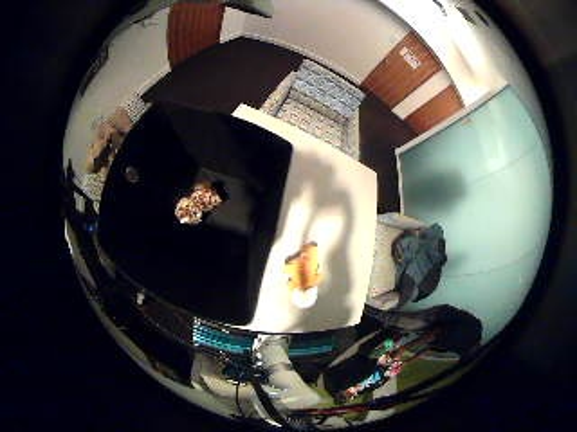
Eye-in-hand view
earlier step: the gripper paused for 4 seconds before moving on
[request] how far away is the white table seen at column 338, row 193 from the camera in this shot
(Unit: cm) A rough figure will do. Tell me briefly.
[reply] Somewhere near 58 cm.
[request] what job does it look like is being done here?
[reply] probably picking up or moving small objects
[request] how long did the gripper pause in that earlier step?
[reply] it paused for 4 seconds.
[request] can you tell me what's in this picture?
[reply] it's a round fisheye view of a room with a black and white tabletop holding a spotted brown item and an orange and white item, with chairs around it and the gripper at the bottom.
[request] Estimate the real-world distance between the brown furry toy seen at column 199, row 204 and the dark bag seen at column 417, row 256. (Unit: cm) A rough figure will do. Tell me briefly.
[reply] Just about 165 cm.
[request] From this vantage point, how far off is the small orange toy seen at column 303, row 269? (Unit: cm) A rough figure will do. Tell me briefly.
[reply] The depth is 35 cm.
